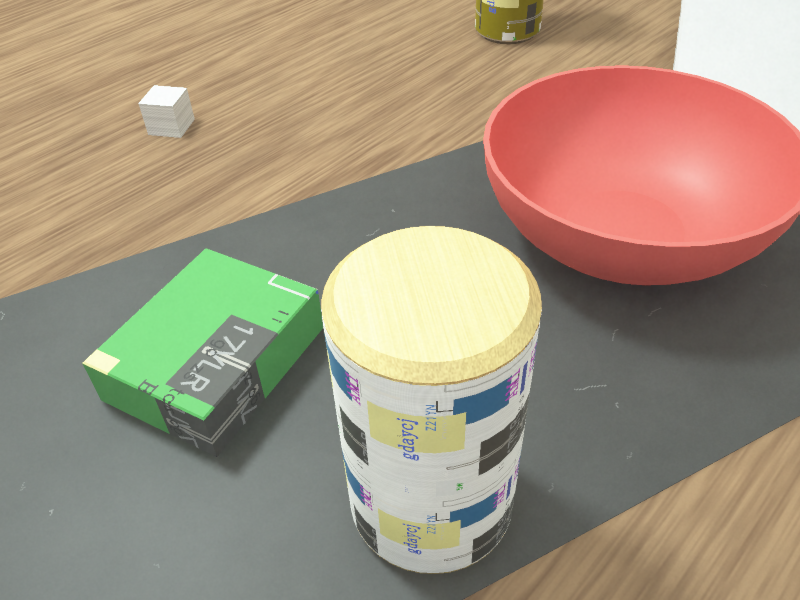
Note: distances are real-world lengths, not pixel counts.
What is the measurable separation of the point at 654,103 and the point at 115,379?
0.338 metres

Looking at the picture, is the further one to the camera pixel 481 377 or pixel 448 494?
pixel 448 494

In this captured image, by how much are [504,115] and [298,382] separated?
7.46 inches

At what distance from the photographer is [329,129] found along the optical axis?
51.4cm

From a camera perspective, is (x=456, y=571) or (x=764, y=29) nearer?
(x=456, y=571)

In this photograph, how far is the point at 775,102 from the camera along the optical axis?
1.629ft

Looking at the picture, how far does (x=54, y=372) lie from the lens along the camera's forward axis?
0.364 m

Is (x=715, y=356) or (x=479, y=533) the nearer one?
(x=479, y=533)

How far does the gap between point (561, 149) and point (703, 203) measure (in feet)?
0.287

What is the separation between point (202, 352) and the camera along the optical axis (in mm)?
332

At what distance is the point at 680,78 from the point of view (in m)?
0.435

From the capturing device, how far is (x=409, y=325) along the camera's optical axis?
212 mm

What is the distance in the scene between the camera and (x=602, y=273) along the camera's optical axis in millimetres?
359

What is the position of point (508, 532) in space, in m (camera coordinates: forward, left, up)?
(0.297, -0.043, -0.092)

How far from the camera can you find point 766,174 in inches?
15.94

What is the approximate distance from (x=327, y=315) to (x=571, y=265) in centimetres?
18.4

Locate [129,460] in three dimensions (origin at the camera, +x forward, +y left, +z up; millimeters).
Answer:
(327, 118, -70)

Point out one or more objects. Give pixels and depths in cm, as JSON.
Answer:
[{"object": "can", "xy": [431, 390], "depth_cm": 20.4}, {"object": "box", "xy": [207, 349], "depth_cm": 33.3}]
